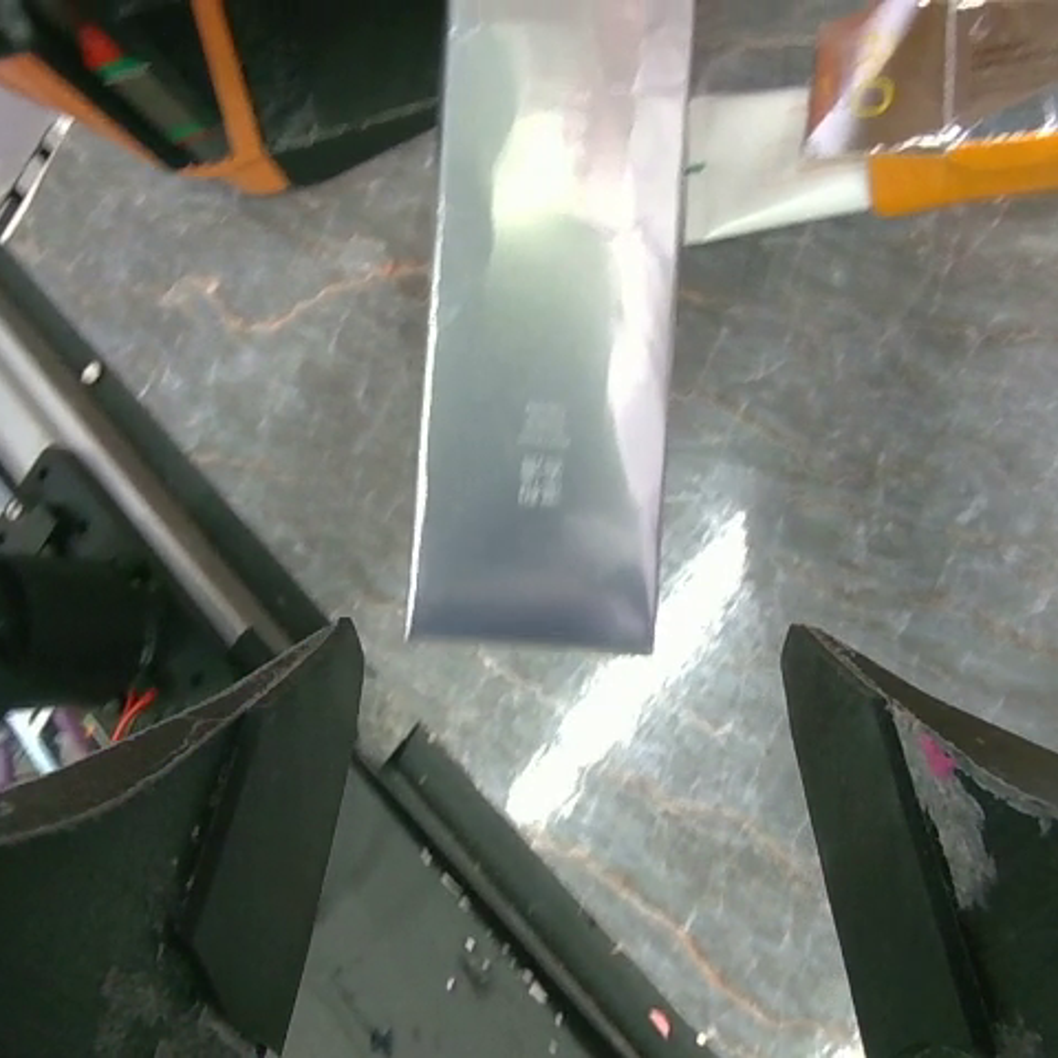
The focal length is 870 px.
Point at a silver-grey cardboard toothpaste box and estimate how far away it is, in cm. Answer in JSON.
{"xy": [565, 89], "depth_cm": 15.7}
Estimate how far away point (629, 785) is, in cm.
28.6
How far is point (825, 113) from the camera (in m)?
0.248
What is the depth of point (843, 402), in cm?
27.4
